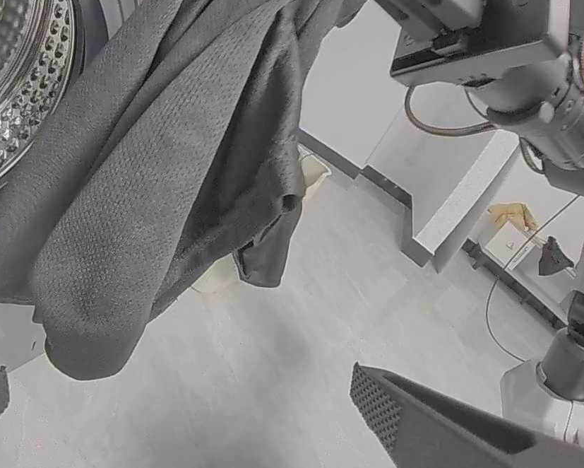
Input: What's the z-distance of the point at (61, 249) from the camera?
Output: around 11.5 centimeters
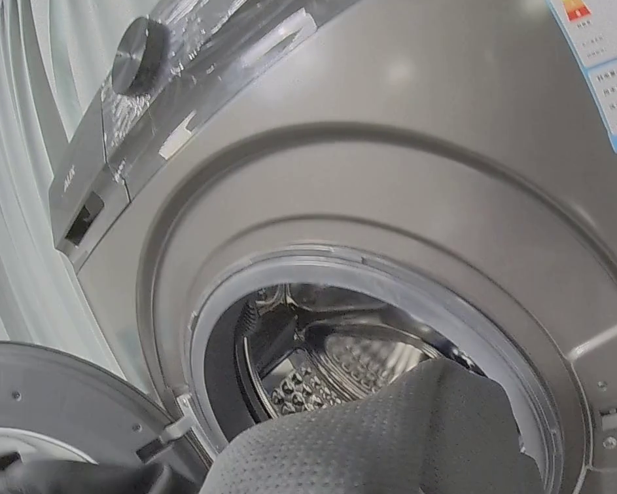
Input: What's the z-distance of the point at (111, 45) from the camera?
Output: around 107.8 centimeters
